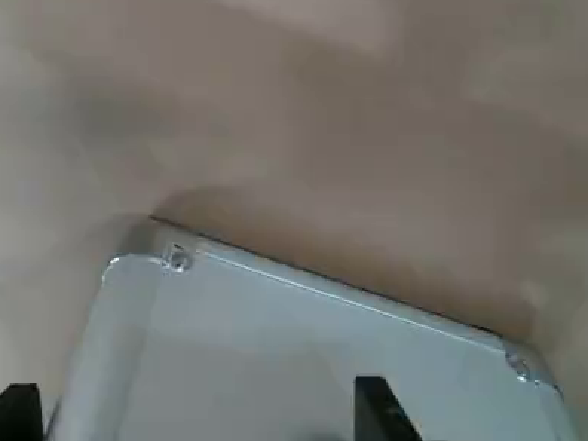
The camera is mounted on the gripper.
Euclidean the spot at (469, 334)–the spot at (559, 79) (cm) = 9.0
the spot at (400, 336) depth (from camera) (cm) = 18.8
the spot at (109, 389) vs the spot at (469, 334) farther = spot at (469, 334)
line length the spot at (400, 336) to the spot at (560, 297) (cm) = 6.1
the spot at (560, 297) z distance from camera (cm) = 20.8
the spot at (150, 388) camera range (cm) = 13.7
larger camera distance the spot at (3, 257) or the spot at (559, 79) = spot at (3, 257)
